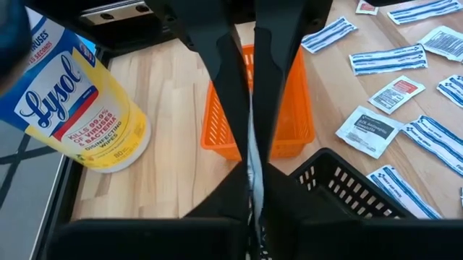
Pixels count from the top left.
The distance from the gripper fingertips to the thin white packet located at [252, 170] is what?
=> The thin white packet located at [252, 170] is 0.8 inches away.
